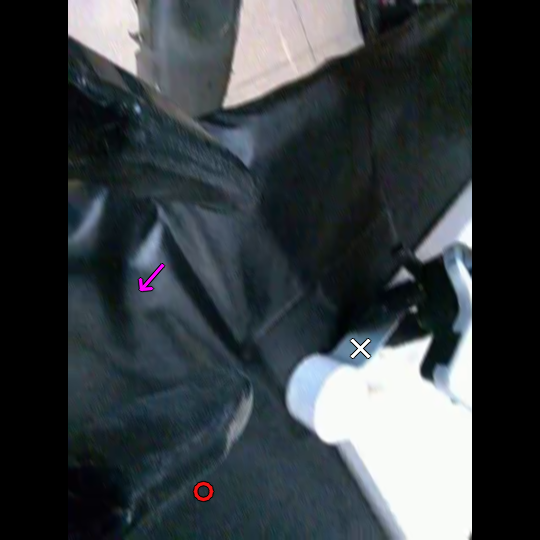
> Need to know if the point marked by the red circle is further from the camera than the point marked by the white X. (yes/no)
No.
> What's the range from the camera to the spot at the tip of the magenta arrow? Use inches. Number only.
7.8
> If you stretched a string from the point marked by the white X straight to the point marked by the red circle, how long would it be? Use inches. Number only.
6.4
